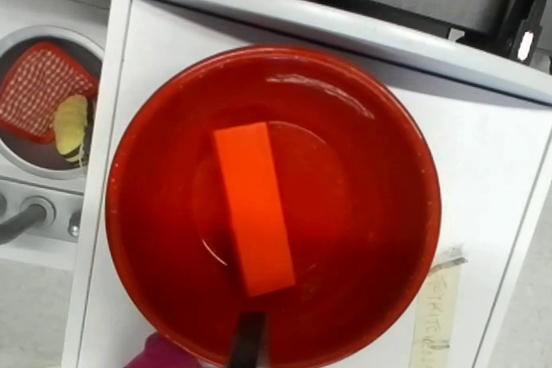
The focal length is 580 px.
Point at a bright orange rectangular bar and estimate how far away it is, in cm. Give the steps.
Position in the image: (255, 209)
Edges: (239, 125), (269, 292)
Span in pixels = sqrt((269 - 239)**2 + (292 - 125)**2) = 170 px
True span ~ 9.0 cm
Depth = focal length * true span / span in pixels = 580 * 9.0 / 170 = 30.7 cm
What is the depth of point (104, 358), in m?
0.344
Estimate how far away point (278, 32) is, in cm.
30.4
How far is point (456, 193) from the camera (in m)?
0.341
